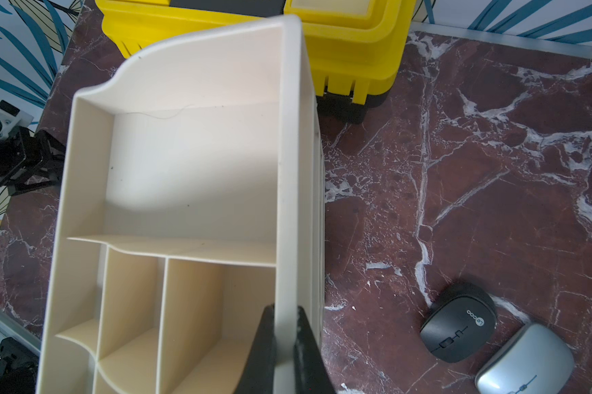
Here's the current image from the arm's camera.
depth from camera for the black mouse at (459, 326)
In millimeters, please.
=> 285
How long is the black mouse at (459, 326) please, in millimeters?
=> 101
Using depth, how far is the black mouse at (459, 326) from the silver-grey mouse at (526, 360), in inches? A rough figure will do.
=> 3
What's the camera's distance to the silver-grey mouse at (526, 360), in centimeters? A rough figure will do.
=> 27
